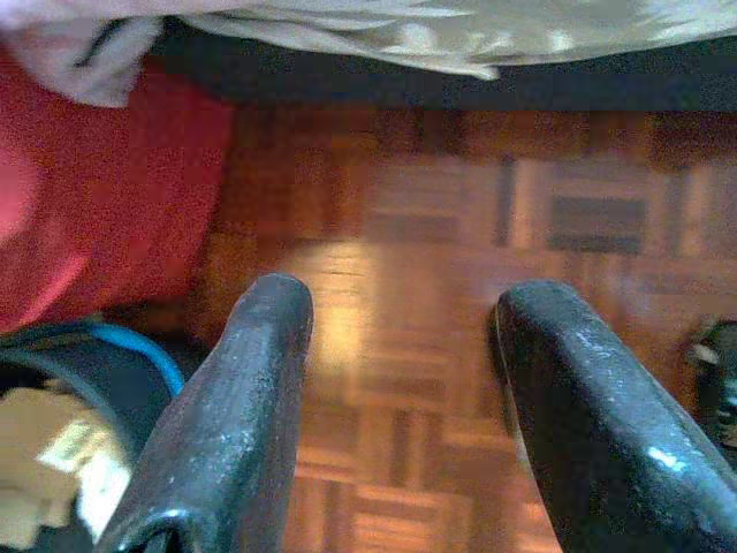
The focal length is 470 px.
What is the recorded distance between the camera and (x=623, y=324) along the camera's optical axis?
0.648 m

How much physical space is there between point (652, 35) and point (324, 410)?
1.956ft

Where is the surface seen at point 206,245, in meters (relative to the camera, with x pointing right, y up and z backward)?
(-0.236, 0.043, -0.695)

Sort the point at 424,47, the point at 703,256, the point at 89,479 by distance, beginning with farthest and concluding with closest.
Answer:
1. the point at 703,256
2. the point at 89,479
3. the point at 424,47

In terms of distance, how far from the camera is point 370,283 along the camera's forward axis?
681 mm

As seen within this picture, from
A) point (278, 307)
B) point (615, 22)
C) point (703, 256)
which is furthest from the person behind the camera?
point (703, 256)

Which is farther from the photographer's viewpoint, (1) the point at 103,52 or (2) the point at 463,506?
(2) the point at 463,506

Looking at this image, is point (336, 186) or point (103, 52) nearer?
point (103, 52)

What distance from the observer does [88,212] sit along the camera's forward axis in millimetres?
438

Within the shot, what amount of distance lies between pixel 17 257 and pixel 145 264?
6.80 inches

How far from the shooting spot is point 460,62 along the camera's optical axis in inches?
17.04

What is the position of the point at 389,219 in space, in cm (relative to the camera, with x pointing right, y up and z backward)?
(3.4, 8.0, -67.0)

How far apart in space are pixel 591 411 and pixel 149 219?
546 millimetres

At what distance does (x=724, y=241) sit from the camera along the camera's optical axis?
625 millimetres

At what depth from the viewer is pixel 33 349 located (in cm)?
44.7

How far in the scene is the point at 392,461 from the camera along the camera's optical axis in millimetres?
699

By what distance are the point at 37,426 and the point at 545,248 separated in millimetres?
665

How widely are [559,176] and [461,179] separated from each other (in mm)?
134

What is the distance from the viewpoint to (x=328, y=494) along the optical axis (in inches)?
28.27

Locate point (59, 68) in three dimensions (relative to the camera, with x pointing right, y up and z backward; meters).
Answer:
(-0.246, 0.167, -0.377)

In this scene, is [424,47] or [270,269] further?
[270,269]

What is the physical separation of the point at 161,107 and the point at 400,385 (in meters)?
0.474

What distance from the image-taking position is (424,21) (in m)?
0.378
